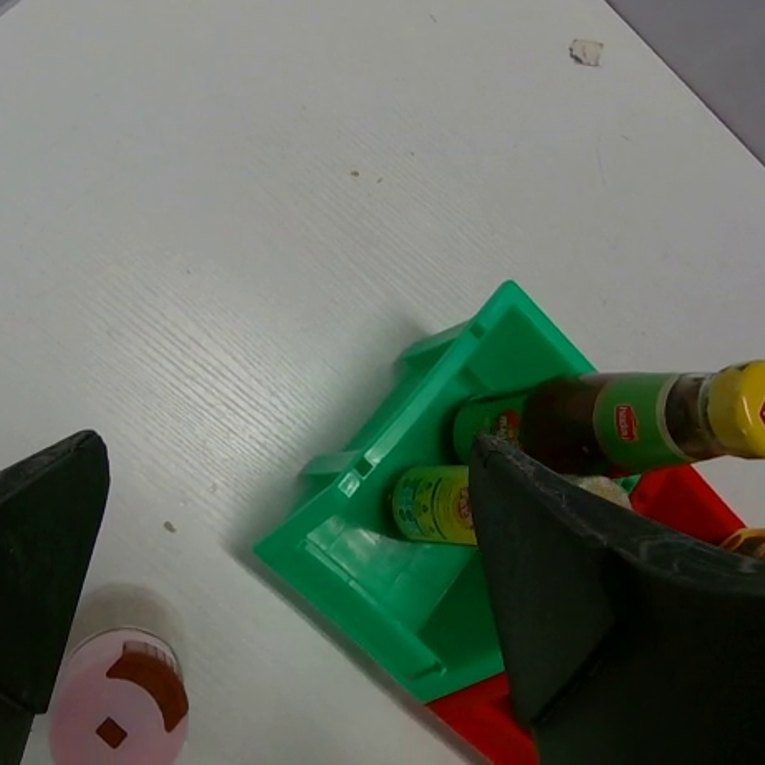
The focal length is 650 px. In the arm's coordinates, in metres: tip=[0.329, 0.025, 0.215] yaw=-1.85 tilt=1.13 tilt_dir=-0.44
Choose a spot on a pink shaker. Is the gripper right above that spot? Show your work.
Pink shaker: pixel (120, 702)
Where the gripper would land: (171, 485)
Gap right in the image ≈ -0.026 m
Gap up in the image ≈ -0.078 m
Image right, in the arm's axes = (cos(yaw), sin(yaw)) = (cos(-1.85), sin(-1.85)) = (-0.276, -0.961)
Image up, in the arm's axes = (-sin(yaw), cos(yaw)) = (0.961, -0.276)
Move = gap right × image right + gap up × image up = -0.026 × (-0.276, -0.961) + (-0.078) × (0.961, -0.276) = (-0.068, 0.047) m
Target = tip + move = (0.329, 0.025) + (-0.068, 0.047) = (0.261, 0.072) m
Distance to move = √((-0.068)² + 0.047²) = 0.083 m
Lined up (within 0.02 m)? 0.083 ≥ 0.02, so no
